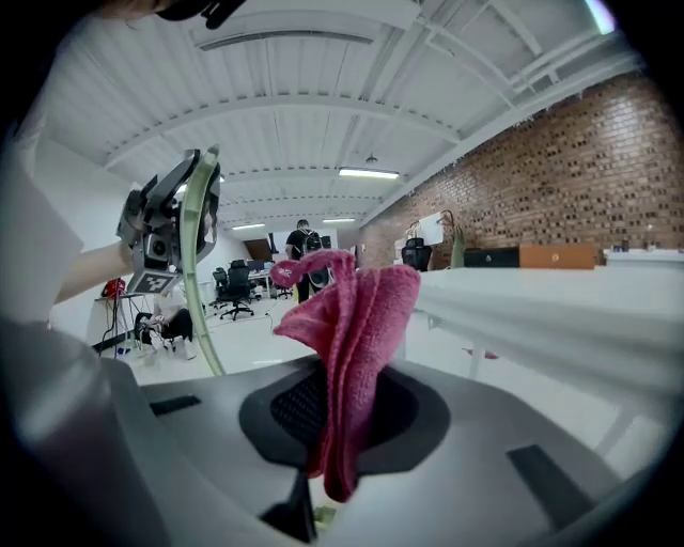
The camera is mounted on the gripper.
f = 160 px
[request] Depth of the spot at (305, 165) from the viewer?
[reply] 9.4 feet.
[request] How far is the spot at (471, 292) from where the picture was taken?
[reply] 0.7 feet.
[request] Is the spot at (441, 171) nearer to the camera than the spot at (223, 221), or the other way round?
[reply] The spot at (441, 171).
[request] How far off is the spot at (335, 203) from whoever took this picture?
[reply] 16.5 feet.
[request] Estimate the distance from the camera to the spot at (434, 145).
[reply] 7.4 feet.
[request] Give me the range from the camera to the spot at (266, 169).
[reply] 9.1 feet.
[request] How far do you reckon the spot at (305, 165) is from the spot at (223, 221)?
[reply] 13.5 feet.
